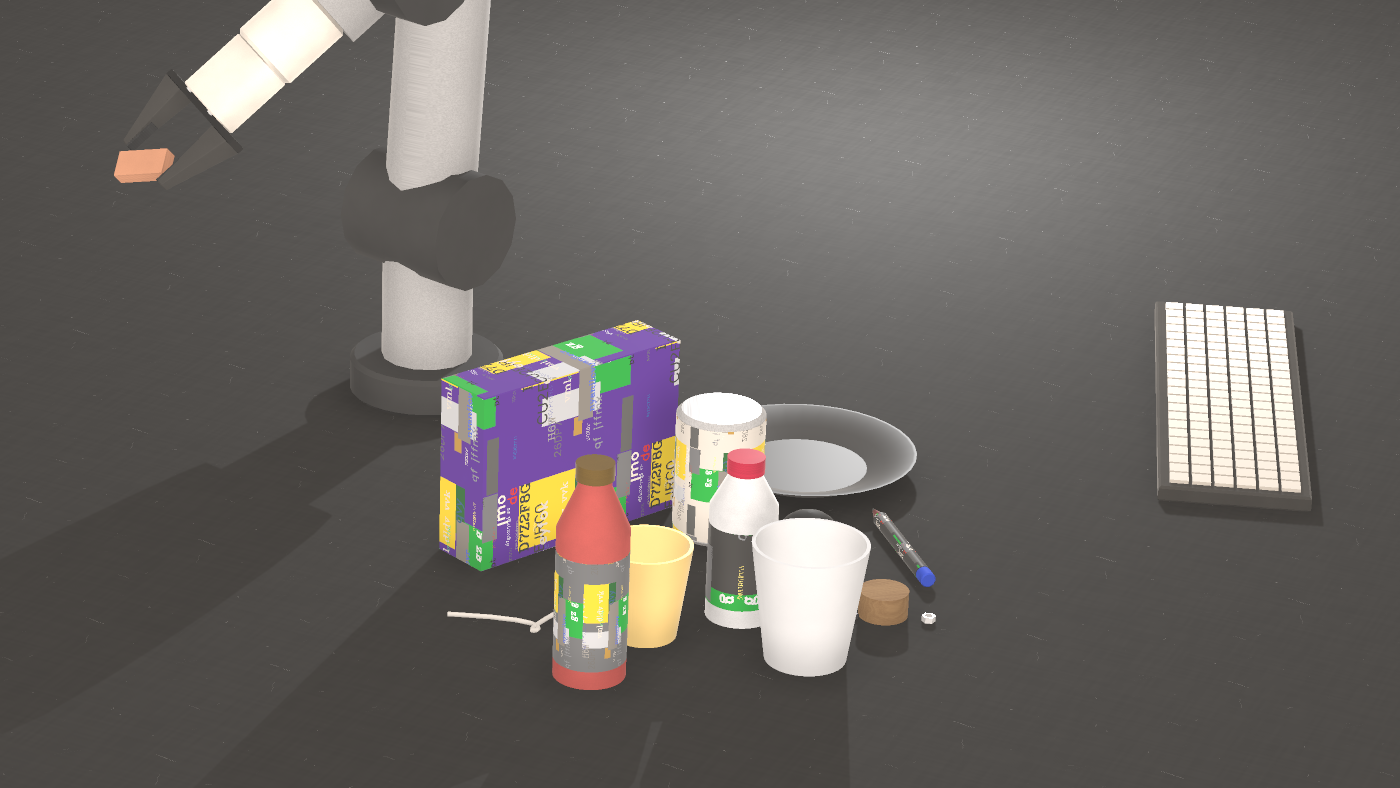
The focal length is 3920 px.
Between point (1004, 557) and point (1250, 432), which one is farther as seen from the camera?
point (1250, 432)

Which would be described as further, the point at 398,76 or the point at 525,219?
the point at 525,219

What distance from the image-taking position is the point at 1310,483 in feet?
11.10

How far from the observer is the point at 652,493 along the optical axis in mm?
3264

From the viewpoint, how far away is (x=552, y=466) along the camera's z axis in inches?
124.94

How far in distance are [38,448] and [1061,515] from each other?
873 mm

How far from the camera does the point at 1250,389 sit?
3.54 m

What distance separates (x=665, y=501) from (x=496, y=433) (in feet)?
0.71

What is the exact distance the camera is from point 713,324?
366.6cm

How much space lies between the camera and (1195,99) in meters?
4.33

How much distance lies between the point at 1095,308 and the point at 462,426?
0.84m

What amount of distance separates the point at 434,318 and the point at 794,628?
1.930 feet

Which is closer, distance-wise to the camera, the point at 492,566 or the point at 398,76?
the point at 492,566

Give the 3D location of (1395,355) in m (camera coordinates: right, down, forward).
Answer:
(0.650, -0.036, 3.661)

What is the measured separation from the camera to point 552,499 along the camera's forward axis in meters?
3.19

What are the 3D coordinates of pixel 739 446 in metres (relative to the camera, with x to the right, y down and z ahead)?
(0.032, 0.043, 3.181)

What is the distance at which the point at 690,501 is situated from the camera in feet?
10.52
